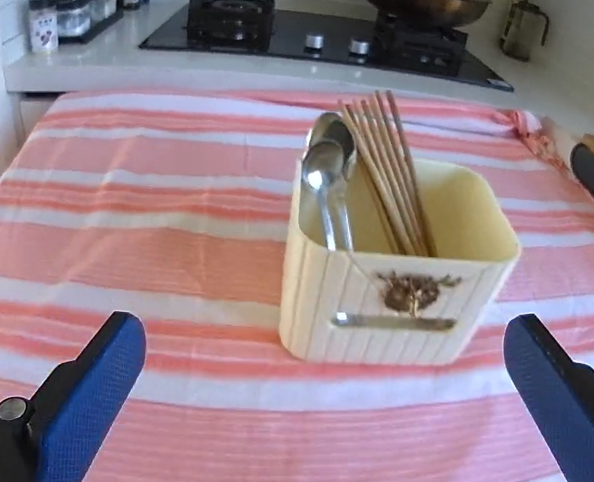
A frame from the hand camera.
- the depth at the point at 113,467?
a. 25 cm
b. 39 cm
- a.
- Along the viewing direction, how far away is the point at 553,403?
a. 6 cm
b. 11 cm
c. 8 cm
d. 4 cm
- c.
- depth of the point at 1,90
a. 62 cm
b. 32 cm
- a.
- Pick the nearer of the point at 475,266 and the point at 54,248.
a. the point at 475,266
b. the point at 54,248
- a.
